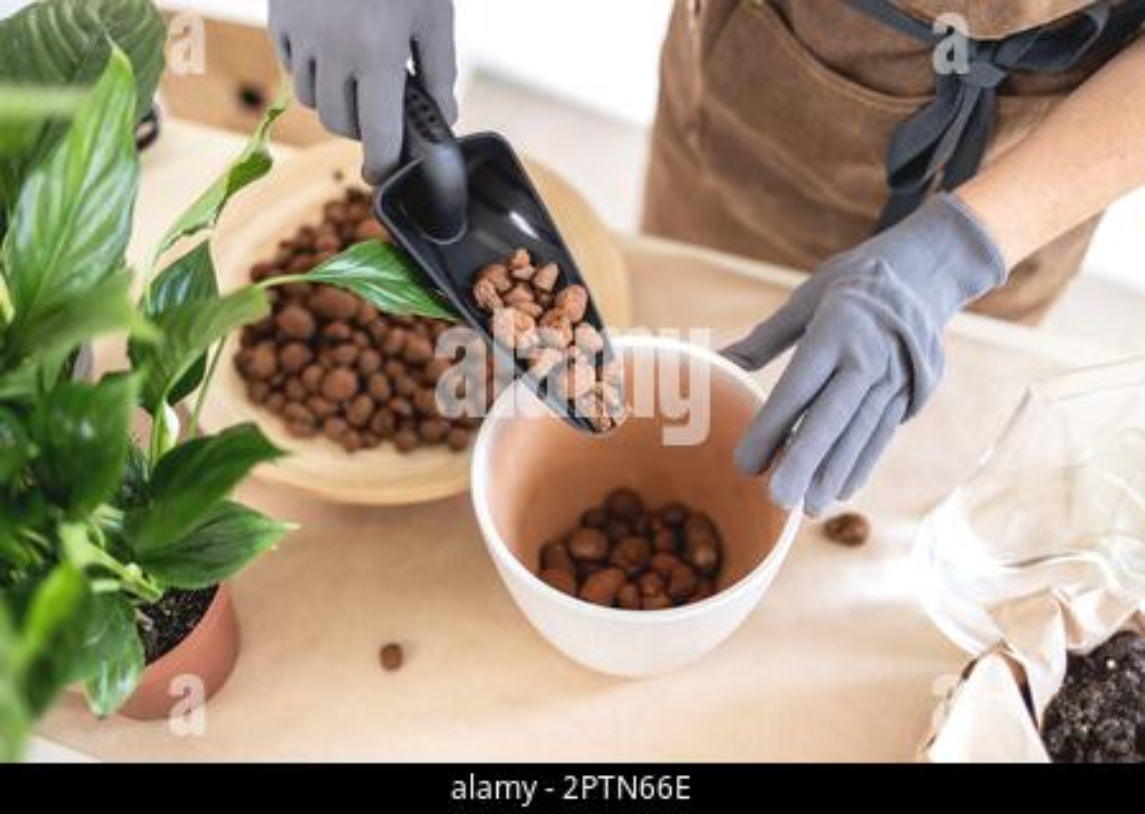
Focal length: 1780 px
Tell me: the gray gardening glove at (x=861, y=352) or the point at (x=904, y=125), which is nearer the camera? Answer in a sentence.
Answer: When the gray gardening glove at (x=861, y=352) and the point at (x=904, y=125) are compared by distance to the camera, the closer is the gray gardening glove at (x=861, y=352).
How far does the white ceramic bowl at (x=637, y=459) lie from the point of view of this shot? Answer in a sentence.
Answer: The z-distance from the camera to the white ceramic bowl at (x=637, y=459) is 946 mm.
How far is the black plastic scoop at (x=474, y=222) located from the gray gardening glove at (x=861, y=352)? Answer in a sentence.
Answer: In the real scene, the black plastic scoop at (x=474, y=222) and the gray gardening glove at (x=861, y=352) are separated by 209 mm, point to point.
Next, the distance between the point at (x=904, y=125) and the white ceramic bowl at (x=637, y=459). Answer in a sentence.
Answer: Measured point to point, the point at (x=904, y=125) and the white ceramic bowl at (x=637, y=459) are 236 mm apart.
What is the direct line distance between the point at (x=298, y=426) and the terracotta flower pot at (x=192, y=665)? Answer in a sentence.
Answer: A string stretched from the point at (x=298, y=426) to the terracotta flower pot at (x=192, y=665) would measure 156 mm.
Distance, the point at (x=876, y=405) to the point at (x=637, y=571)? Answer in a sentence.
Answer: The point at (x=876, y=405) and the point at (x=637, y=571) are 151 mm apart.
Estimate how far from the lens the terracotta flower pot is. Answer in a sentence.
Answer: Measured from the camera, the terracotta flower pot is 862 mm away.
